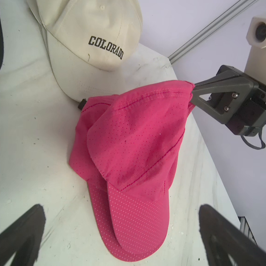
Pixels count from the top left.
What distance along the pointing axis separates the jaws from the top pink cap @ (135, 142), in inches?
approx. 3.6 in

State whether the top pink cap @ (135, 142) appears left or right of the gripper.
right

